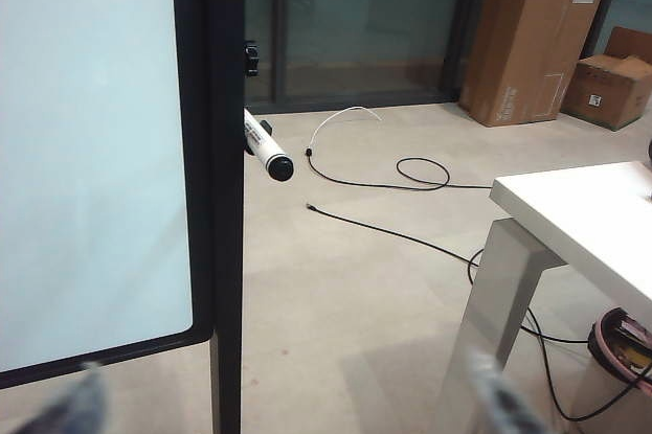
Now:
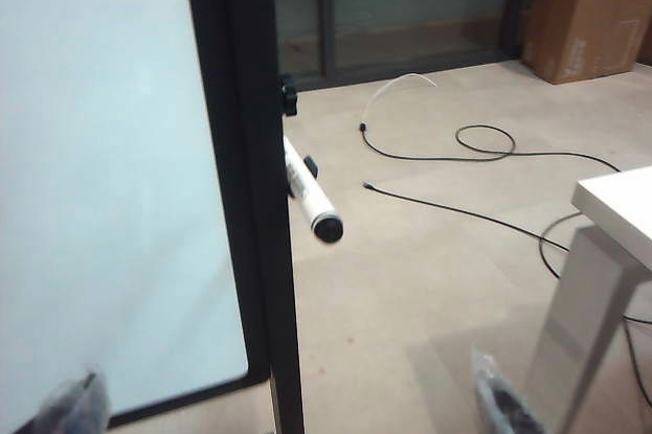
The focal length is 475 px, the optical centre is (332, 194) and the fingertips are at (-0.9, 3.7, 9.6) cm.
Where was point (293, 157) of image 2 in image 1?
[250, 119]
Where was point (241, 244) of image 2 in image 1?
[197, 185]
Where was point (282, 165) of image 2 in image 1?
[241, 116]
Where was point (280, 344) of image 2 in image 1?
[225, 299]
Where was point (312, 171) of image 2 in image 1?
[267, 130]
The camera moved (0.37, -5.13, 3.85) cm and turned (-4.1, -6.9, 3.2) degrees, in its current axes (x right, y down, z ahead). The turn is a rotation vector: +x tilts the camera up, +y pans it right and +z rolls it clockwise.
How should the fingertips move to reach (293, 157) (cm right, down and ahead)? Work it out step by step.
In image 1: (250, 119)
Lens distortion: small
Without the rotation = (250, 119) rotated by (4.1, 6.9, -3.2) degrees = (302, 88)
Parallax in y = 88 - 157 = -69 px
Pixels from centre = 88 - 194 = -106 px
Depth = (focal length * move down - pixels from centre * move ahead) / parallax = (475 * (-5.13) - (-106) * 3.85) / (-69) = (-2436.75 - (-408.1)) / (-69) = -2028.65 / (-69) = 29.4 cm
Right of the camera = (x - centre x) * depth / focal length = (293 - 332) * 29.4 / 475 = -2.4 cm
Down from the camera = (y - centre y) * depth / focal length = (157 - 194) * 29.4 / 475 = -2.3 cm
From the fingertips = (right, down, depth) - fingertips = (-2.4, -2.3, 29.4) - (-0.9, 3.7, 9.6) = (-1.5, -6.0, 19.8) cm
Is that point where the fingertips would close? no
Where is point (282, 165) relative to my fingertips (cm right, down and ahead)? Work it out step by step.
In image 1: (241, 116)
Lens distortion: small
Without the rotation = (241, 116) rotated by (4.1, 6.9, -3.2) degrees = (293, 86)
Parallax in y = 86 - 165 = -79 px
Pixels from centre = 86 - 194 = -108 px
Depth = (focal length * move down - pixels from centre * move ahead) / parallax = (475 * (-5.13) - (-108) * 3.85) / (-79) = (-2436.75 - (-415.8)) / (-79) = -2020.95 / (-79) = 25.6 cm
Right of the camera = (x - centre x) * depth / focal length = (282 - 332) * 25.6 / 475 = -2.7 cm
Down from the camera = (y - centre y) * depth / focal length = (165 - 194) * 25.6 / 475 = -1.6 cm
From the fingertips = (right, down, depth) - fingertips = (-2.7, -1.6, 25.6) - (-0.9, 3.7, 9.6) = (-1.8, -5.3, 16.0) cm
Is that point where the fingertips would close? no
